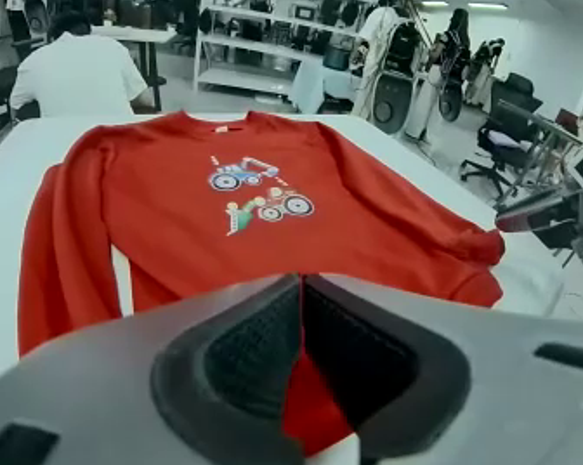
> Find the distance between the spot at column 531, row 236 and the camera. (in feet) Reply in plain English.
Close to 1.2 feet.
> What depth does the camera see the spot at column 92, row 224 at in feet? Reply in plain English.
0.7 feet.
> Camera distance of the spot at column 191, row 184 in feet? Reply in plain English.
It's about 1.1 feet away.
